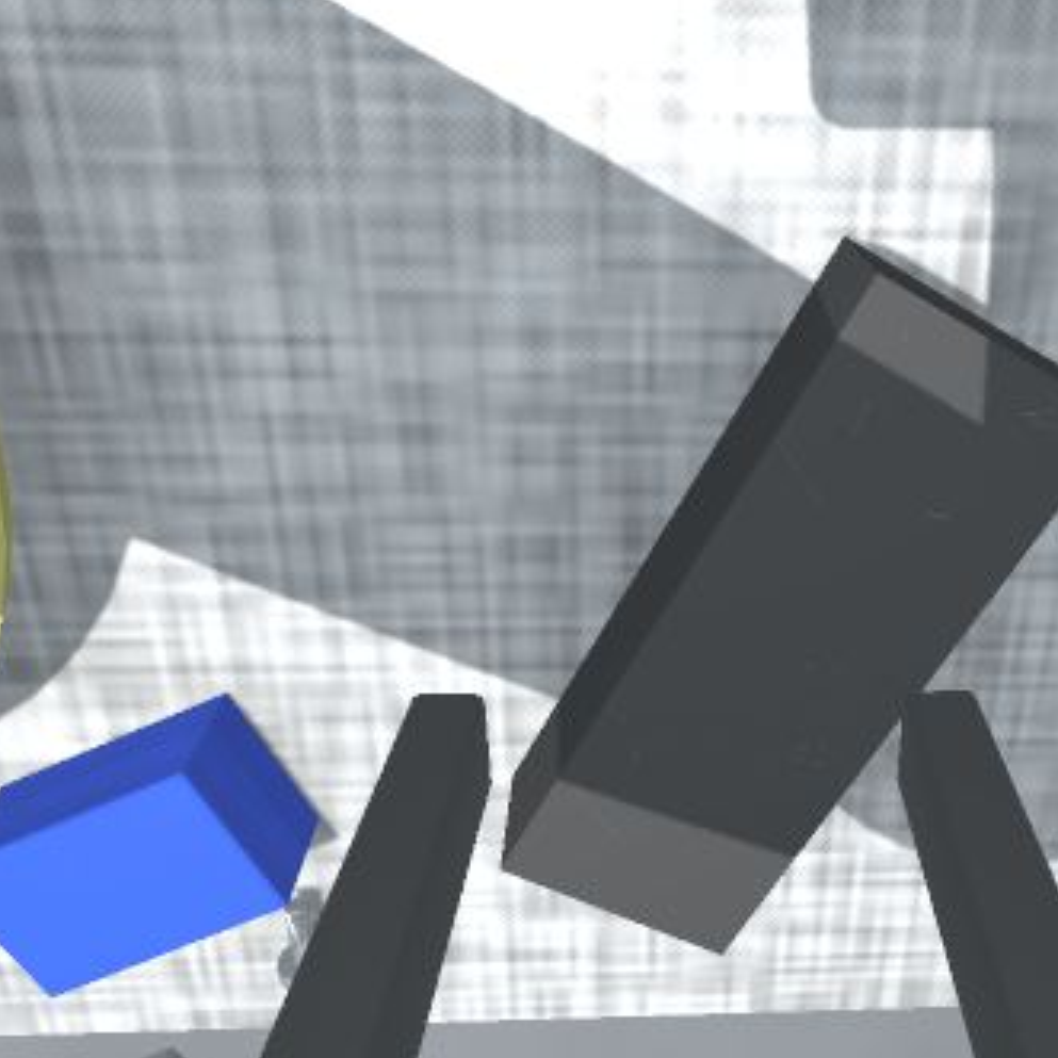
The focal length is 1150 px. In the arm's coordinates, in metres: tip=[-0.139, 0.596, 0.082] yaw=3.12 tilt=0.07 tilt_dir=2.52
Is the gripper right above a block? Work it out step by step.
Block: at (797, 602)
Where the gripper would land: (670, 501)
Offset right in the image ~ 0.023 m
Offset up in the image ~ -0.008 m
Image right, in the arm's axes = (cos(yaw), sin(yaw)) = (cos(3.12), sin(3.12)) = (-1.000, 0.022)
Image up, in the arm's axes = (-sin(yaw), cos(yaw)) = (-0.022, -1.000)
Move = offset right * image right + offset up * image up = 0.023 * (-1.000, 0.022) + (-0.008) * (-0.022, -1.000) = (-0.023, 0.009) m
New position = tip + move = (-0.139, 0.596) + (-0.023, 0.009) = (-0.162, 0.605) m
Distance to move = sqrt((-0.023)**2 + 0.009**2) = 0.025 m
Lined up (within 0.02 m)? 0.025 >= 0.02, so no
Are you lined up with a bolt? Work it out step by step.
Bolt: at (302, 931)
Where the gripper would land: (670, 501)
Offset right in the image ~ -0.093 m
Offset up in the image ~ -0.109 m
Image right, in the arm's axes = (cos(yaw), sin(yaw)) = (cos(3.12), sin(3.12)) = (-1.000, 0.022)
Image up, in the arm's axes = (-sin(yaw), cos(yaw)) = (-0.022, -1.000)
Move = offset right * image right + offset up * image up = -0.093 * (-1.000, 0.022) + (-0.109) * (-0.022, -1.000) = (0.095, 0.107) m
New position = tip + move = (-0.139, 0.596) + (0.095, 0.107) = (-0.044, 0.703) m
Distance to move = sqrt(0.095**2 + 0.107**2) = 0.143 m
Lined up (within 0.02 m)? 0.143 >= 0.02, so no
